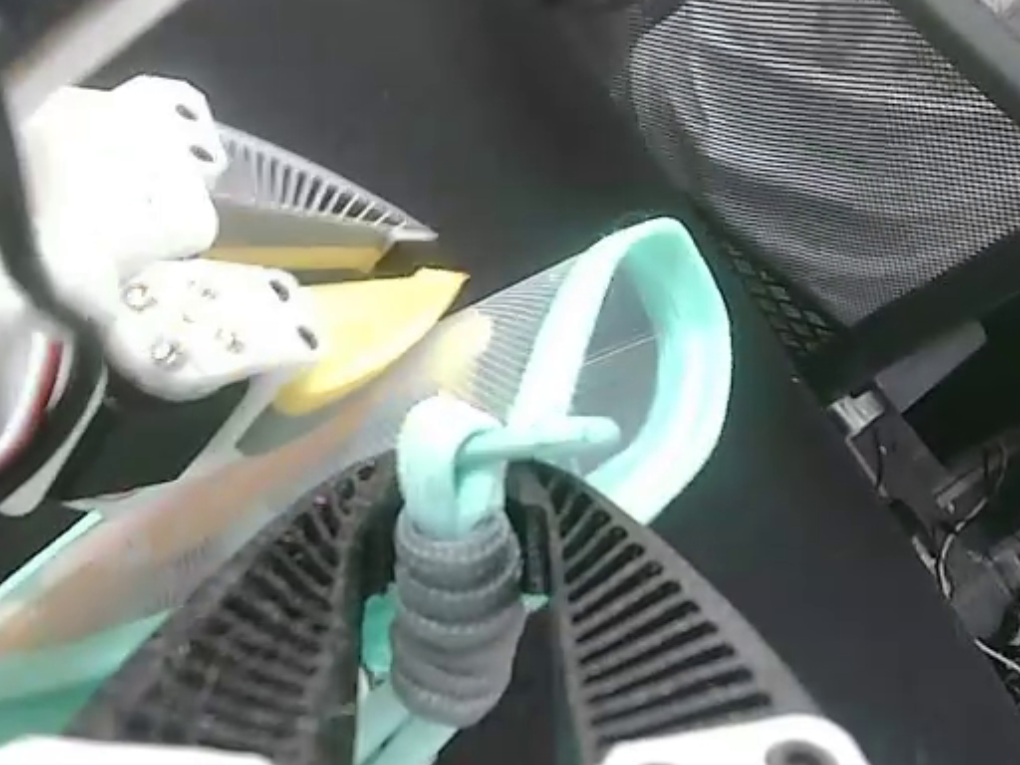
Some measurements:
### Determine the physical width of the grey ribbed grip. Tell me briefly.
The width across the grey ribbed grip works out to 1.7 cm.

